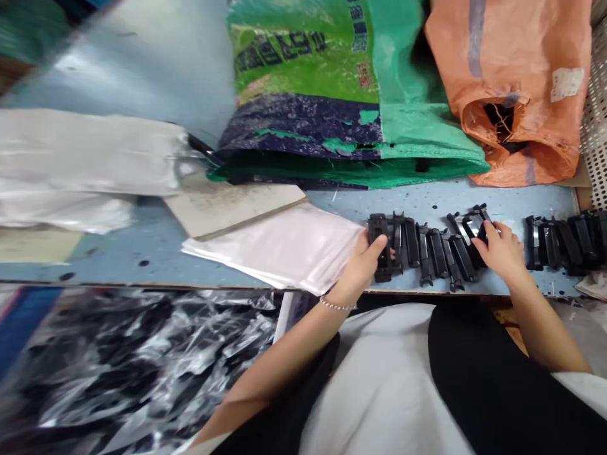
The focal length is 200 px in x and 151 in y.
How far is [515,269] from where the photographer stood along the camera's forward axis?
22.0cm

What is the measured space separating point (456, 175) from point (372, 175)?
0.662 ft

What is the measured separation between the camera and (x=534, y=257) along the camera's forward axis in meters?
0.262

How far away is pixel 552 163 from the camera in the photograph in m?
0.299

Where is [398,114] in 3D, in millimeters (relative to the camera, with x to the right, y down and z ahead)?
(138, -258, 325)

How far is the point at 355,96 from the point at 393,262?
1.468ft

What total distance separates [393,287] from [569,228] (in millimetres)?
429

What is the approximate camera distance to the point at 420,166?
0.423 meters

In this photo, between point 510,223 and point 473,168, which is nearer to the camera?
point 510,223

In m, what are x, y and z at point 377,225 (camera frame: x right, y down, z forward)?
(0.109, -0.006, 0.351)

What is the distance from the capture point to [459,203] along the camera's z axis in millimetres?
371

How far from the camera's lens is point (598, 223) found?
183 millimetres

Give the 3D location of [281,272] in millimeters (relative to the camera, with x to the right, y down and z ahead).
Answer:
(-36, 107, 445)

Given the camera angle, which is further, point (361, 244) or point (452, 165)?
point (452, 165)

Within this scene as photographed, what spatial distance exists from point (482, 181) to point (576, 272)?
0.358m

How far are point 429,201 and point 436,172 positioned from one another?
0.339 ft

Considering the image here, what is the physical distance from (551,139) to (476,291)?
0.532m

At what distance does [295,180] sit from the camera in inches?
18.40

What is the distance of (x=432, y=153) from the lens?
0.328 meters

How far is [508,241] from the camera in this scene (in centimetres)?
25.0
